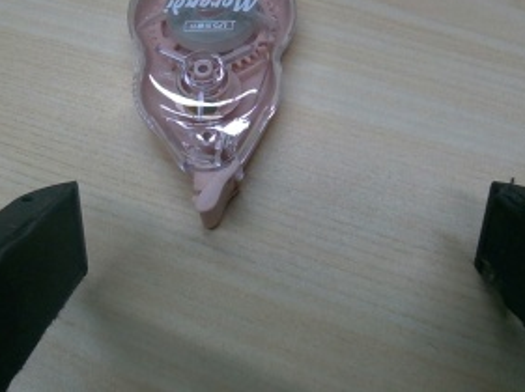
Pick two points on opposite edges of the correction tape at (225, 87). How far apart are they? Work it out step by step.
Actual size ≈ 4.0 cm
Edges: (137, 70), (276, 98)
Size in the image = sqrt((276 - 137)^2 + (98 - 70)^2) = 142 px
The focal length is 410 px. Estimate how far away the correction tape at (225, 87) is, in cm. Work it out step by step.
Distance = focal length * actual size / size in the image = 410 * 4.0 / 142 = 11.5 cm
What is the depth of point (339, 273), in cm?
10.1
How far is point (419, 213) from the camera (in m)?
0.107
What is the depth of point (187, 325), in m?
0.097
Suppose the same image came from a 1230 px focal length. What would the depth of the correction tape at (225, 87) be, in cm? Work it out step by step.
Distance = focal length * actual size / size in the image = 1230 * 4.0 / 142 = 34.6 cm
